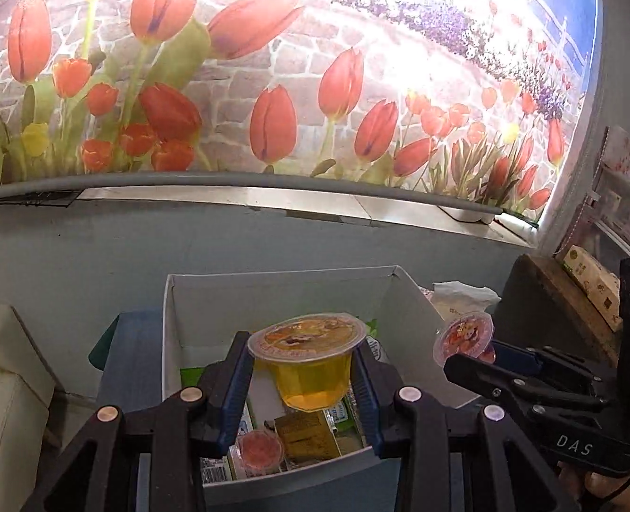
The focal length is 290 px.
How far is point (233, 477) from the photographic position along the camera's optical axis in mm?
203

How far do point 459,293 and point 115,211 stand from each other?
0.498m

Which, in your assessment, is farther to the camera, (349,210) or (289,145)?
(349,210)

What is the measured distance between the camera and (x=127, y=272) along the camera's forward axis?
16.21 inches

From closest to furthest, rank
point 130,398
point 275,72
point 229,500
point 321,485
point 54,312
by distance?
1. point 229,500
2. point 321,485
3. point 130,398
4. point 275,72
5. point 54,312

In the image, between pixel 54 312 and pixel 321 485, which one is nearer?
pixel 321 485

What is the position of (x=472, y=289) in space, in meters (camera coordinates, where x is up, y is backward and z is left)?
(-0.044, -0.349, -0.212)

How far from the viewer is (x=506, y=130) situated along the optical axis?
43.3 cm

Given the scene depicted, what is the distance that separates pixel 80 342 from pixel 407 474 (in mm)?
710

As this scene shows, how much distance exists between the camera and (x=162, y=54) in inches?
9.27

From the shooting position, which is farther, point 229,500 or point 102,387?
point 102,387

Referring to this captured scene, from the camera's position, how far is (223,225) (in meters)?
0.414

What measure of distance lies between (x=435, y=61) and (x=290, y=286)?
14.74 inches

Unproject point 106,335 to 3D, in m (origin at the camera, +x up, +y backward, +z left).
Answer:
(-0.133, -0.386, 0.352)

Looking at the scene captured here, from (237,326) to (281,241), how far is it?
0.166 meters

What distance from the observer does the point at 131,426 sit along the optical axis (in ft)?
0.193

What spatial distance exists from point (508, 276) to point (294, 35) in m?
0.726

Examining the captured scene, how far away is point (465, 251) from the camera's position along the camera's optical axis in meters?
0.557

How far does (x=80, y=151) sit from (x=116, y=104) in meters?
0.077

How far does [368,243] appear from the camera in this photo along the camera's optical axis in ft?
1.603

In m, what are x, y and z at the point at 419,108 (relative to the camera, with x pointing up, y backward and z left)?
(0.216, -0.368, -0.155)

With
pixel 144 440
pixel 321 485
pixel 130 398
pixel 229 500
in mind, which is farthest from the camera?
pixel 130 398

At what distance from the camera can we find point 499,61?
33.3cm
